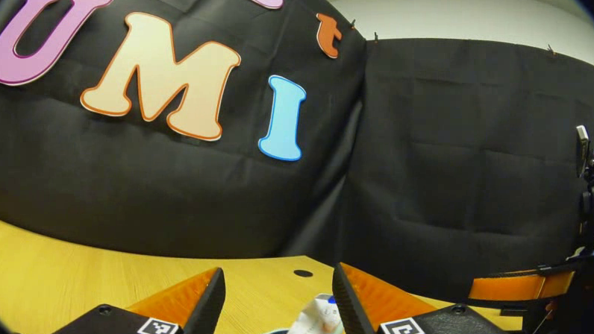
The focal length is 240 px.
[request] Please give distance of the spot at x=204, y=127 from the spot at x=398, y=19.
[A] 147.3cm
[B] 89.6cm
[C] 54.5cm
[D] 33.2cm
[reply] [A] 147.3cm
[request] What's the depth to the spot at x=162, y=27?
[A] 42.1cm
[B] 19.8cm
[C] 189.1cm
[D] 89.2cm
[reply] [A] 42.1cm
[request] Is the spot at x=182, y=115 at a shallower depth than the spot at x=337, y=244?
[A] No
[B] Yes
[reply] [B] Yes
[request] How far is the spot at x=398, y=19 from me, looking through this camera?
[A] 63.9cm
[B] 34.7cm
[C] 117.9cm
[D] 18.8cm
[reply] [C] 117.9cm
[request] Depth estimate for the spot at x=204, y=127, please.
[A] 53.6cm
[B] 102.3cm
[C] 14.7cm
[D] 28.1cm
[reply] [A] 53.6cm
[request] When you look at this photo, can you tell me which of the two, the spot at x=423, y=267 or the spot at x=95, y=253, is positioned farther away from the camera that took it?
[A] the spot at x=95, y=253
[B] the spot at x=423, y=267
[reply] [B] the spot at x=423, y=267
